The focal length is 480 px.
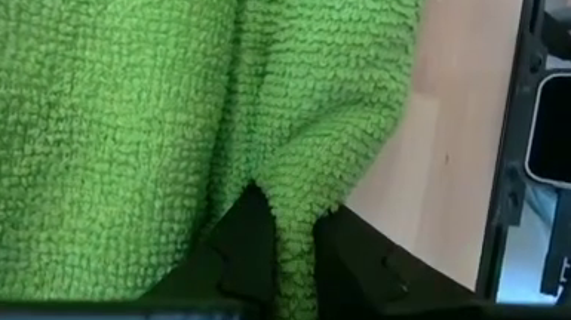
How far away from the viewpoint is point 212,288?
0.063m

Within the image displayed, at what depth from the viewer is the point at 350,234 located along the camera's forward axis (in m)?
0.081

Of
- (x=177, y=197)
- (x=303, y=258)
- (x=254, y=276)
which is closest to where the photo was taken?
(x=254, y=276)

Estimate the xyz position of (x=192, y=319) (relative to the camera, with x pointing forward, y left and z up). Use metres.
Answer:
(0.036, 0.007, -0.012)

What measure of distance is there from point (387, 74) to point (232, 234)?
0.164ft

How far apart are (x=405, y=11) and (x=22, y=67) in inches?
3.20

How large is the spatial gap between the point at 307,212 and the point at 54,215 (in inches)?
2.16

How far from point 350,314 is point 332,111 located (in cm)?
4.7

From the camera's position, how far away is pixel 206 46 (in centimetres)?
10.7

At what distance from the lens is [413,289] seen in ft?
0.212

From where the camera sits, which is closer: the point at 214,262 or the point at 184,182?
the point at 214,262

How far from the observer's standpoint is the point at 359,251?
7.5cm

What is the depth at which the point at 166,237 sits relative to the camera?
4.18 inches

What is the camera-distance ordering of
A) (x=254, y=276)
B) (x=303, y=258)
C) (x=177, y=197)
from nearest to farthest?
(x=254, y=276), (x=303, y=258), (x=177, y=197)

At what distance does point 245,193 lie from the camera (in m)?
0.099

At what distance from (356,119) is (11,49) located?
0.072 metres

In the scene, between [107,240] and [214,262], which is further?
[107,240]

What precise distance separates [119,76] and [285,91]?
0.121 ft

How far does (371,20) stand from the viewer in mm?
102

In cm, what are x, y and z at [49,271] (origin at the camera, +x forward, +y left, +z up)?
(10.0, 5.0, -2.4)

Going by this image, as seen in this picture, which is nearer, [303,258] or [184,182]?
[303,258]

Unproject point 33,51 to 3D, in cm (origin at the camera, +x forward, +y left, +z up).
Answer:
(9.4, 5.2, 2.2)

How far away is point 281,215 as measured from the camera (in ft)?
0.292
